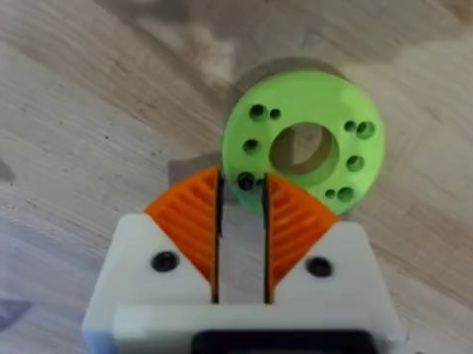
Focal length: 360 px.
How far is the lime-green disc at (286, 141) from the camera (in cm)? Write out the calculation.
Real size: about 8.7 cm
Endpoints: (223, 140), (383, 143)
Size in pixels = sqrt((383 - 223)^2 + (143 - 140)^2) = 160 px
Depth = focal length * real size / size in pixels = 360 * 8.7 / 160 = 19.6 cm
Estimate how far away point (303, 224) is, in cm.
16.3
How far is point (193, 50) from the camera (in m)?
0.196
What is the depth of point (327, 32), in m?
0.195
